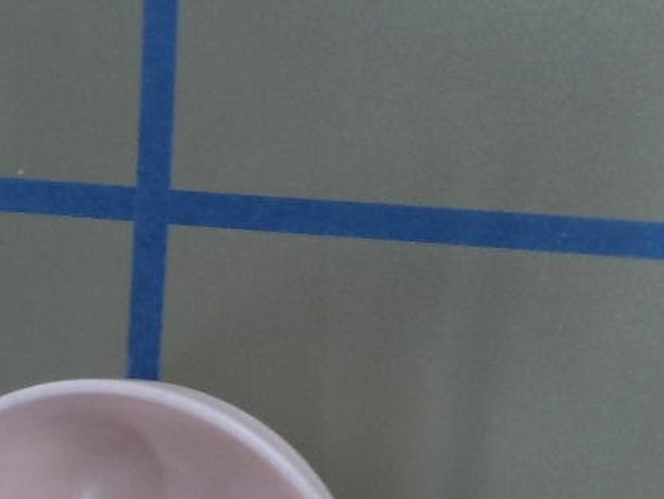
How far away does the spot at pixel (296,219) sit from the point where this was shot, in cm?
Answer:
20.9 centimeters.
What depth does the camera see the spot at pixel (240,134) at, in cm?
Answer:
It's about 20.9 centimeters away.
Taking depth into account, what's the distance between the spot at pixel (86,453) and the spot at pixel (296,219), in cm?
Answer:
They're about 8.5 centimeters apart.
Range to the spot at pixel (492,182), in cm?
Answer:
That's 20.7 centimeters.
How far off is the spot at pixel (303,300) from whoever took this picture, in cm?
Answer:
The spot at pixel (303,300) sits about 20.9 centimeters away.
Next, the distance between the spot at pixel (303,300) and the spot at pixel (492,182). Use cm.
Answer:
They're about 6.1 centimeters apart.
